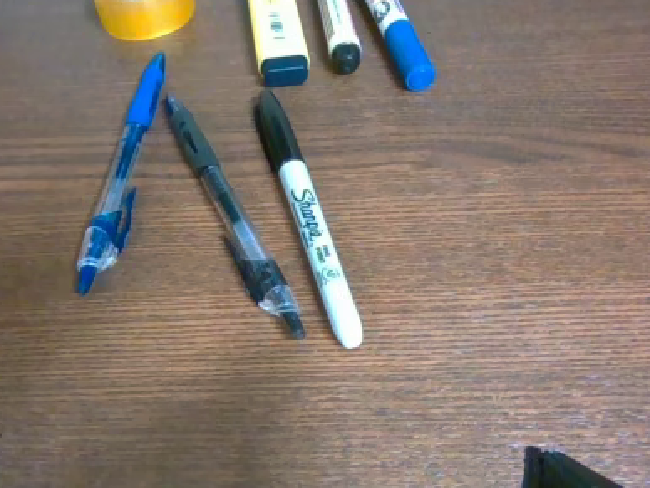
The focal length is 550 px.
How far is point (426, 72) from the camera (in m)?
0.263
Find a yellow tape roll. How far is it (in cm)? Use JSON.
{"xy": [144, 5], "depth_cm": 29.0}
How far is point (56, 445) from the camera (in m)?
0.187
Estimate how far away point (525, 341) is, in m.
0.200
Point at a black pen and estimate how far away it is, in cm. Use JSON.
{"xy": [260, 272], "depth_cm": 21.3}
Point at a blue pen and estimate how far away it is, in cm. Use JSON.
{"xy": [111, 222], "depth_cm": 22.6}
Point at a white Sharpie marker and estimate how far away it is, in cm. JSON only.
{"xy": [272, 119], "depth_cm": 25.0}
